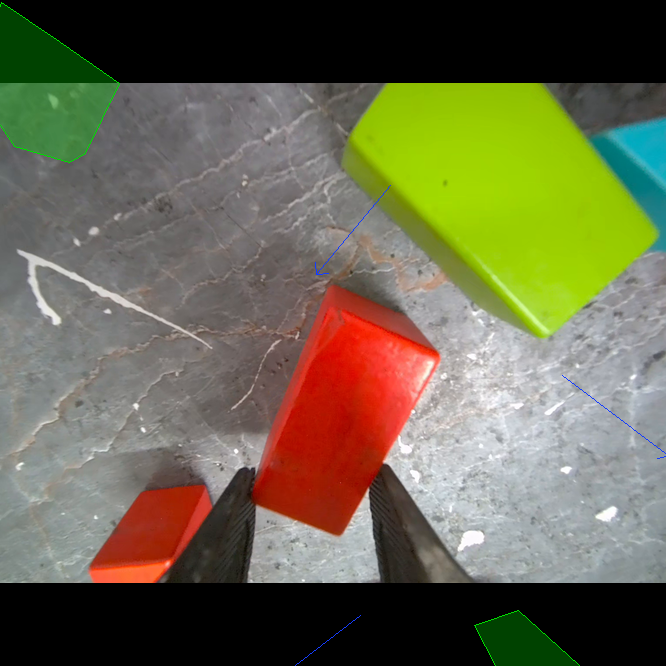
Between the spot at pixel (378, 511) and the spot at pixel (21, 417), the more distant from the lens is the spot at pixel (21, 417).
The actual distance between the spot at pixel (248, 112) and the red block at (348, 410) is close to 82 millimeters.
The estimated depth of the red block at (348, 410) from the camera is 76 millimeters.
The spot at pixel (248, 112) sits 79 millimeters from the camera.
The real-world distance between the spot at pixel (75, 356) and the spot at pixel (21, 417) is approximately 38 millimeters.
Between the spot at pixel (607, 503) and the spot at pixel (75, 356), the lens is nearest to the spot at pixel (75, 356).
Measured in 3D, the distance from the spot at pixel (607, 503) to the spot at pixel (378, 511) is 103 millimeters.
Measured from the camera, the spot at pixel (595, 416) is 110 millimeters away.
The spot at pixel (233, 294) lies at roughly 95 millimeters from the camera.
